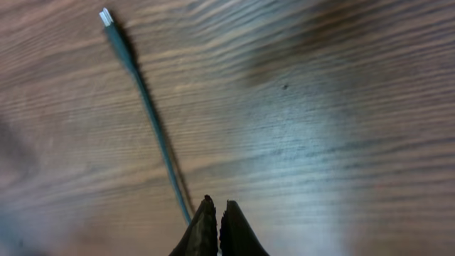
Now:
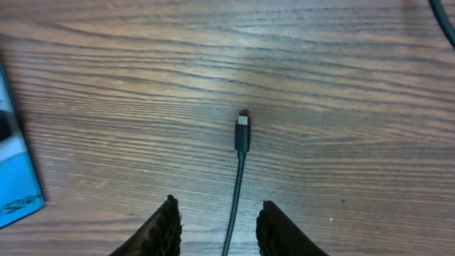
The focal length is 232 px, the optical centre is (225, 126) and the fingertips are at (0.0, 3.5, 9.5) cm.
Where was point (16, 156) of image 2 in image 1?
out of view
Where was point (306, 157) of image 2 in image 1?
[207, 40]
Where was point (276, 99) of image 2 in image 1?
out of view
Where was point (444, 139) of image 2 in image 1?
out of view
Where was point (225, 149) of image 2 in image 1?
[116, 68]
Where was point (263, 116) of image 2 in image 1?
[129, 3]
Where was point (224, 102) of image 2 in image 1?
[76, 4]
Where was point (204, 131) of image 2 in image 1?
[85, 55]
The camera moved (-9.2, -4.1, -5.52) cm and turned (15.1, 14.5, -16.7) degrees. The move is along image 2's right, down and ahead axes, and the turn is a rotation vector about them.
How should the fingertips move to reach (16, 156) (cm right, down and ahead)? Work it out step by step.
In image 1: out of view, so can't triangulate
Estimated depth ≈ 20.0 cm
Right of the camera ≈ -18.3 cm
Down from the camera ≈ 2.6 cm
From the fingertips = (right, down, depth) − fingertips = (-18.3, 2.6, 20.0) − (0.0, 3.5, 9.5) = (-18.3, -0.9, 10.5) cm
Between the fingers? no
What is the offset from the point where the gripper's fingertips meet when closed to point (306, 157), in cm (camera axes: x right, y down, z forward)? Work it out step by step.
In image 1: (207, 40)
Lens distortion: small
With the camera's turn undone = (207, 40) rotated by (-15.1, -14.5, 16.7) degrees = (166, 92)
Shift in x = 166 − 306 = -140 px
Pixels from centre = 166 − 225 = -59 px
Depth = (focal length × move right − pixels from centre × move ahead) / shift = (232 × (-9.2) − (-59) × (-5.52)) / (-140) = (-2134.4 − 325.68) / (-140) = -2460.08 / (-140) = 17.6 cm
Right of the camera = (x − centre x) × depth / focal length = (306 − 225) × 17.6 / 232 = 6.1 cm
Down from the camera = (y − centre y) × depth / focal length = (157 − 126) × 17.6 / 232 = 2.4 cm
From the fingertips = (right, down, depth) − fingertips = (6.1, 2.4, 17.6) − (0.0, 3.5, 9.5) = (6.1, -1.1, 8.1) cm
Between the fingers? no
